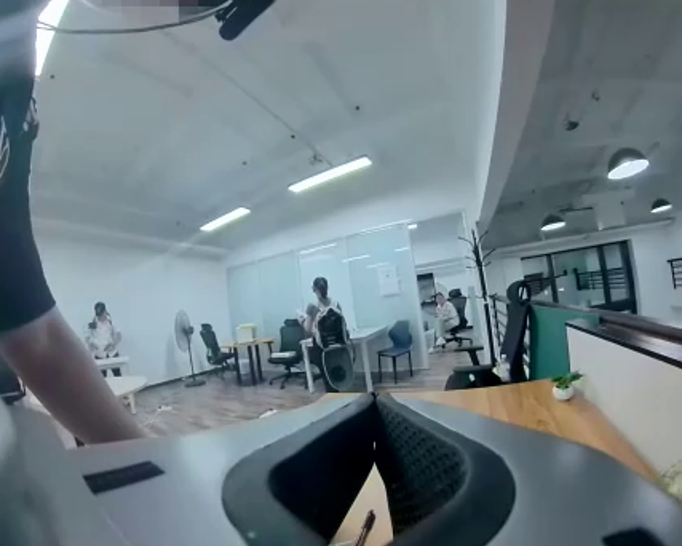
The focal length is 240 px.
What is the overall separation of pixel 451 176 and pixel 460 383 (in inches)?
138.19

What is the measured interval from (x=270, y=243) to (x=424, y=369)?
4.09 m

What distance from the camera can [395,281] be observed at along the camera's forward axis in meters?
3.89

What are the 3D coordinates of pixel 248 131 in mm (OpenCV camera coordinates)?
(-1455, -2139, 3367)

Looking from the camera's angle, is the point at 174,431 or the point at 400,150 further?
the point at 400,150

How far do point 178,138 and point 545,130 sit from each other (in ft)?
18.79

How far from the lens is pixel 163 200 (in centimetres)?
480.1

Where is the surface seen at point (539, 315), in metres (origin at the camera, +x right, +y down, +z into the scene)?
(1.127, 0.242, 1.097)

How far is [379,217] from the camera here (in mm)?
4178

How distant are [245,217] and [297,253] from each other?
190.8 centimetres

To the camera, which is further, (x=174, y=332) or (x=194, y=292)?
(x=194, y=292)

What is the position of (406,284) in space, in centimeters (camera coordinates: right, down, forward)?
(105.2, 19.2, 378.8)

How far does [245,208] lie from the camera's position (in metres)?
4.10

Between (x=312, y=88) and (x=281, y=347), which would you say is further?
(x=281, y=347)

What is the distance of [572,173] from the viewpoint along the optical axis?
3.66m

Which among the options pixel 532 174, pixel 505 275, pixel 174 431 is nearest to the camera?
pixel 174 431

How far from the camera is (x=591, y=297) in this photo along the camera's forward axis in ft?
14.25

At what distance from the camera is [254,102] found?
2.85 m

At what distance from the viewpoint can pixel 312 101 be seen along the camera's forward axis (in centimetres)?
293.4

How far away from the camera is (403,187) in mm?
4040

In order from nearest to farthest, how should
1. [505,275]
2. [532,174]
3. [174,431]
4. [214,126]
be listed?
1. [174,431]
2. [214,126]
3. [532,174]
4. [505,275]

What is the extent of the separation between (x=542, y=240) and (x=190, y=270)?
8624 mm

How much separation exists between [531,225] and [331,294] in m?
5.16
